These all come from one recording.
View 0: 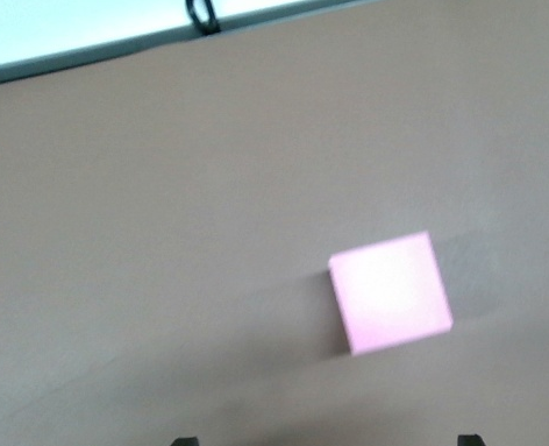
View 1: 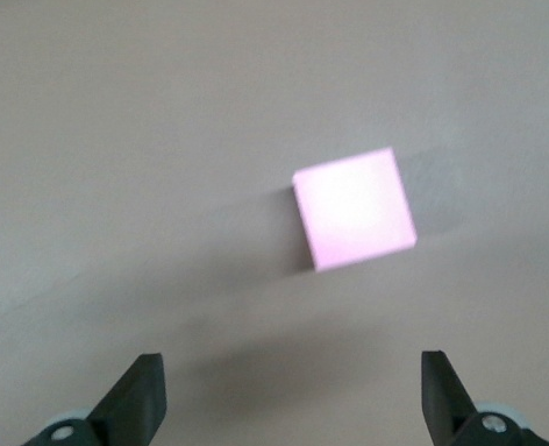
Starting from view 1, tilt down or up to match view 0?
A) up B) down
A
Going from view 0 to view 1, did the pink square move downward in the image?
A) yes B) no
B
